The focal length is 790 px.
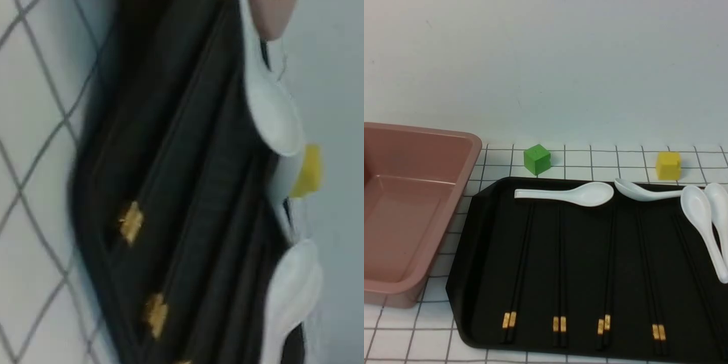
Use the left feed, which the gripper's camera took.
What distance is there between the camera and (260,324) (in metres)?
0.597

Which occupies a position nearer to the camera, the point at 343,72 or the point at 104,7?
the point at 104,7

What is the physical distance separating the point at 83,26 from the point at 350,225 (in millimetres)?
560

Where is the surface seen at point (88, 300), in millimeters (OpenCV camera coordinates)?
(-39, 49, 332)

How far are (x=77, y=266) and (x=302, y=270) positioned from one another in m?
0.367

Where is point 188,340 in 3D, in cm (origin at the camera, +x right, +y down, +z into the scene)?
(0.3, 8.7, 43.9)

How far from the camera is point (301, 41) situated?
69.4 centimetres

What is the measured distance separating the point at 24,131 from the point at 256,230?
31.7 cm

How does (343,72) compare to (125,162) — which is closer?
(125,162)

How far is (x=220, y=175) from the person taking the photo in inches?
19.31

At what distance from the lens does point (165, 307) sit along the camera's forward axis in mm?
405

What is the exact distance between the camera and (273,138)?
55.7 centimetres

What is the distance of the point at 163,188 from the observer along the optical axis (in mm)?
397

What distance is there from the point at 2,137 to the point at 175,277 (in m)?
0.177

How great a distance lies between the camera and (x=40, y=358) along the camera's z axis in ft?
0.964

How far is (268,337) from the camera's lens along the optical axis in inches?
23.76

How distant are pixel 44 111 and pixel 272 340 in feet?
1.227

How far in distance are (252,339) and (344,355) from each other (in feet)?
1.345

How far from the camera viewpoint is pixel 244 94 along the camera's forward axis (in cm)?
53.4

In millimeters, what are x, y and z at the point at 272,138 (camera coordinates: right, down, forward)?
(64, -31, 555)
